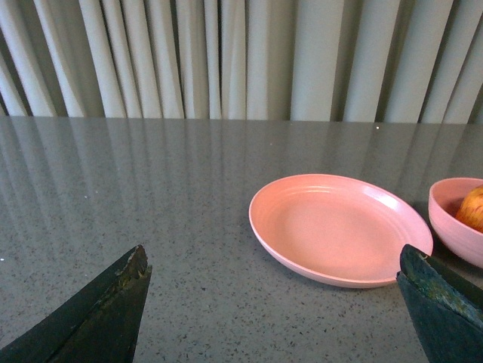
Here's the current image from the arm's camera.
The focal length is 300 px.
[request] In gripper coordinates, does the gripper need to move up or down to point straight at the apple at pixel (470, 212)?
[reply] down
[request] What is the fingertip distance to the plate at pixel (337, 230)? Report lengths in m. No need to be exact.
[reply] 0.27 meters
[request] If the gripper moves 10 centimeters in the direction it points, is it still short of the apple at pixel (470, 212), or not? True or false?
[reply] true
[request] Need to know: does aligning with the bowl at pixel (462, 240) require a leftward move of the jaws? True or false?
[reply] false
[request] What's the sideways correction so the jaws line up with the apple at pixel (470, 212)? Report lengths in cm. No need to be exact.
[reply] right: 24 centimeters
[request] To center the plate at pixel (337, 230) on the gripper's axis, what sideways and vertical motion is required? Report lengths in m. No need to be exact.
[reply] right: 0.10 meters and down: 0.15 meters
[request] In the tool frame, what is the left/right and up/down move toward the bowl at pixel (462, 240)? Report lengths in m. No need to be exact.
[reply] right: 0.20 meters and down: 0.11 meters
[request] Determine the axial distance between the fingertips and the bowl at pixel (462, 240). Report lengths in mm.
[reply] 139 millimeters
